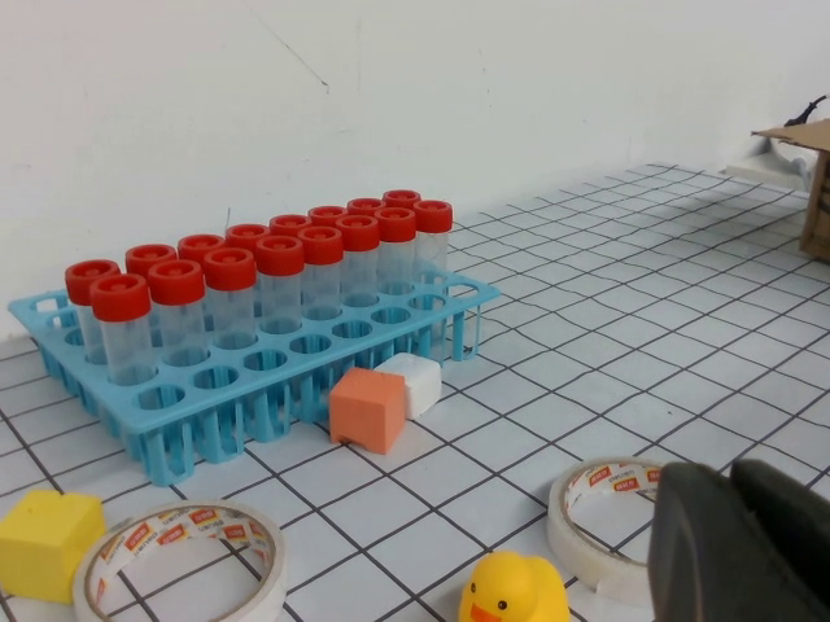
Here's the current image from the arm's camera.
Vertical direction of the orange cube @ column 367, row 402 from the cardboard box @ column 808, row 132 in the frame: down
The photo shows the cardboard box @ column 808, row 132, relative to the orange cube @ column 367, row 402, on the right.
For the cardboard box @ column 808, row 132 to get to the white cube @ column 422, row 372, it must be dragged across the image to the left.
Pushing the orange cube @ column 367, row 402 to the cardboard box @ column 808, row 132 moves it, in depth from the camera, farther
The white cube @ column 422, row 372 is the target; the vertical direction the cardboard box @ column 808, row 132 needs to travel in the image is down.
